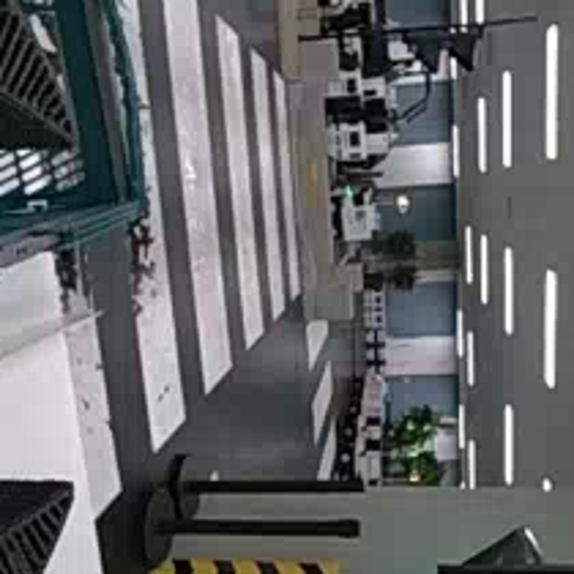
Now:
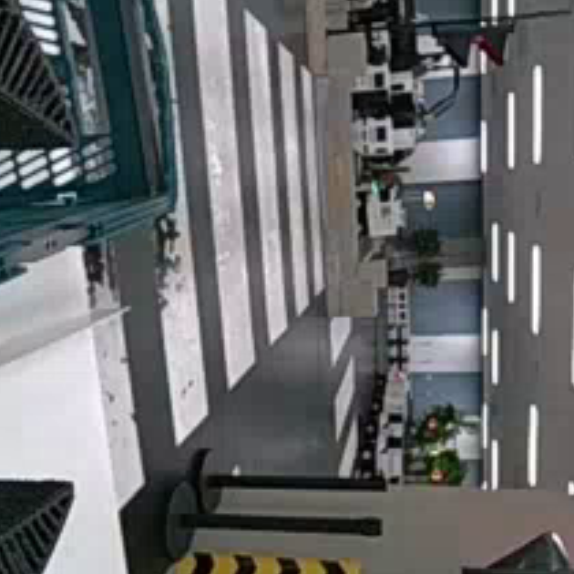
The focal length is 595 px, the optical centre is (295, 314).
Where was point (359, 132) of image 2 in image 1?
[332, 137]
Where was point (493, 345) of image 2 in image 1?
[468, 347]
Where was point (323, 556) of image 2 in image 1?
[302, 559]
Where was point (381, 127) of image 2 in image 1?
[354, 132]
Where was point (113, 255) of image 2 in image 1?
[86, 262]
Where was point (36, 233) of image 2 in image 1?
[8, 240]
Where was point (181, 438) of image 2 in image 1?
[159, 444]
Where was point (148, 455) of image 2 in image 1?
[125, 462]
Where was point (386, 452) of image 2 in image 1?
[365, 455]
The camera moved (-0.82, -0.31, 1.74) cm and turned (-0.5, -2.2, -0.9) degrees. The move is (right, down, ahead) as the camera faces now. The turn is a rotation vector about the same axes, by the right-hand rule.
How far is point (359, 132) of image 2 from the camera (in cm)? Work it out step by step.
In image 1: (332, 137)
Lens distortion: small
With the camera's turn undone = (332, 137) rotated by (0.5, 2.2, 0.9) degrees = (358, 132)
Parallax in x = 358 - 359 = -1 px, too small to triangulate
Estimated depth ≈ 860.6 cm
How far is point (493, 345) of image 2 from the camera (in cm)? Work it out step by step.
In image 1: (468, 347)
Lens distortion: small
With the camera's turn undone = (468, 347) rotated by (0.5, 2.2, 0.9) degrees = (492, 345)
Parallax in x = 492 - 493 = -1 px, too small to triangulate
Estimated depth ≈ 1127.8 cm
